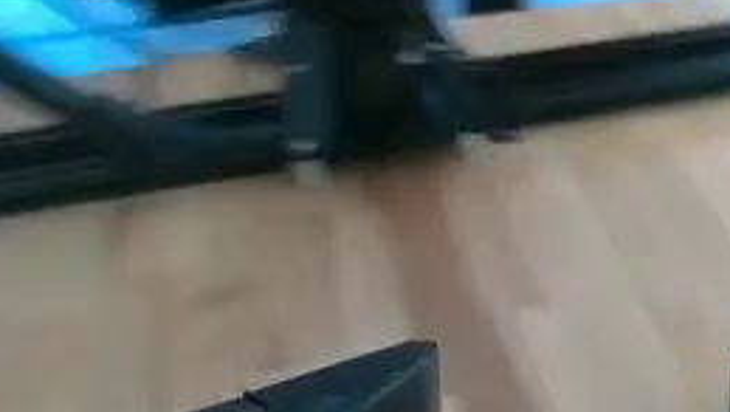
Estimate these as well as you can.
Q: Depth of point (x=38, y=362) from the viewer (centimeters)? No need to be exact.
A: roughly 48 centimeters
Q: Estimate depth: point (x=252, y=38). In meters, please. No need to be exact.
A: roughly 0.75 meters
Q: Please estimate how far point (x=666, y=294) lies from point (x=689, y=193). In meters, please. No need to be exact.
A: roughly 0.09 meters
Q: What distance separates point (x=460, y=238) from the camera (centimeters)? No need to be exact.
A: roughly 51 centimeters
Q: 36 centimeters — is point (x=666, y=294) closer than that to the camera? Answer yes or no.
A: no
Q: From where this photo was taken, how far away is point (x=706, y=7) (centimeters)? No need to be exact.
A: roughly 68 centimeters
